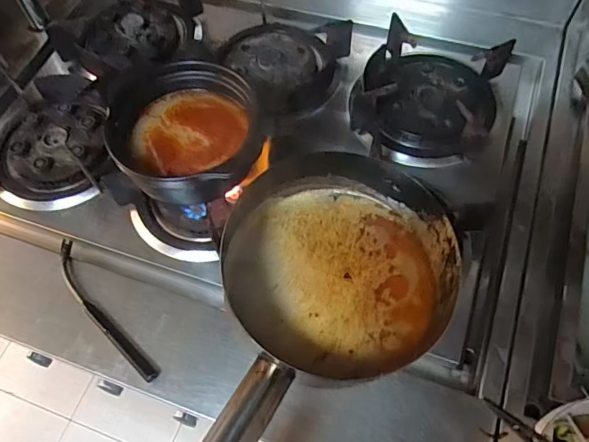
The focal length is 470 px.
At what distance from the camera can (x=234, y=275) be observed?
16.16 inches

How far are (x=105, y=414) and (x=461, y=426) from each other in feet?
3.548

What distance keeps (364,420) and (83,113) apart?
0.603 meters

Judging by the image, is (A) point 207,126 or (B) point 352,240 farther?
(A) point 207,126

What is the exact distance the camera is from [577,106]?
2.387 ft

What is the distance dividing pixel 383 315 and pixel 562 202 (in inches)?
15.34

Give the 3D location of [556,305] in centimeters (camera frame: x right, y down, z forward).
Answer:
(31.4, 10.3, 56.4)

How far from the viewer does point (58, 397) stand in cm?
129.2

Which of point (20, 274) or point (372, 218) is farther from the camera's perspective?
point (20, 274)

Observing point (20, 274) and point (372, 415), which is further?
point (20, 274)

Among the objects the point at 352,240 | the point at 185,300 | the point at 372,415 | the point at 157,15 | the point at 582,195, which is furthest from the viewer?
the point at 157,15

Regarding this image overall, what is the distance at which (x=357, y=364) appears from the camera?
0.369 meters

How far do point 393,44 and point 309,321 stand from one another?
53.1 cm

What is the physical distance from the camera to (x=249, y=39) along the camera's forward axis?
0.797 meters

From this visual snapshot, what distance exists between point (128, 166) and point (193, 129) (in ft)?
0.301

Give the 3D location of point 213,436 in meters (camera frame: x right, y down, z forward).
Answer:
(-0.052, 0.139, 0.288)

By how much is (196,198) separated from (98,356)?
0.226 meters

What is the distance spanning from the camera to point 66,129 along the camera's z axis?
72.3 cm

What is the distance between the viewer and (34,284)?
1.951 ft

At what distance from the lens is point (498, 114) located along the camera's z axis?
71.7 cm

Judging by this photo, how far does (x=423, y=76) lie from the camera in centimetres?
73.2

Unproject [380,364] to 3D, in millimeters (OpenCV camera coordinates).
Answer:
(69, 117, 370)

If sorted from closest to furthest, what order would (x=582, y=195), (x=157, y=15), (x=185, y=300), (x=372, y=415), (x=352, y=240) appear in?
1. (x=352, y=240)
2. (x=372, y=415)
3. (x=185, y=300)
4. (x=582, y=195)
5. (x=157, y=15)
